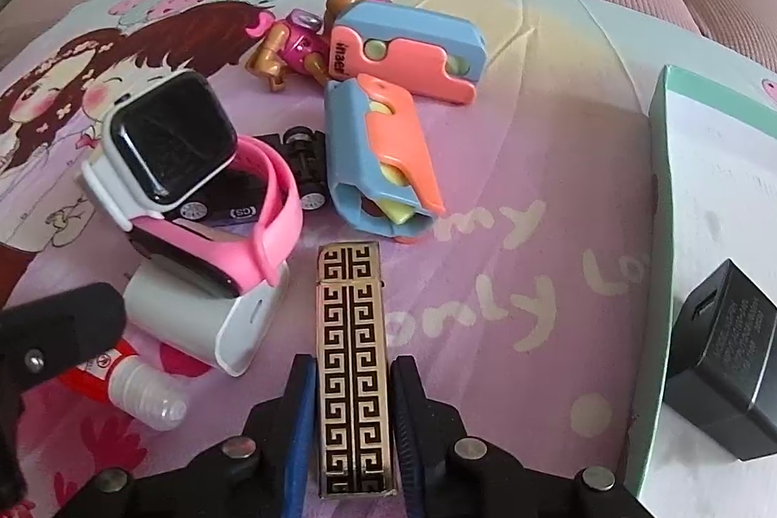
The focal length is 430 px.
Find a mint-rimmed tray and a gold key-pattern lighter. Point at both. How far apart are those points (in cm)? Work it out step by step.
Mint-rimmed tray: pixel (661, 211), depth ≈ 12.1 cm
Gold key-pattern lighter: pixel (350, 364), depth ≈ 11.7 cm
Offset in the image plane ≈ 12.0 cm
Depth offset = 12.1 - 11.7 = 0.4 cm
Total distance = √(offset in the image plane² + depth offset²) = √(12.0² + 0.4²) = 12.0 cm
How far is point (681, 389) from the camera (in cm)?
8.8
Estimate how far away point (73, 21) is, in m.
0.364
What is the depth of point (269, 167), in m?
0.126
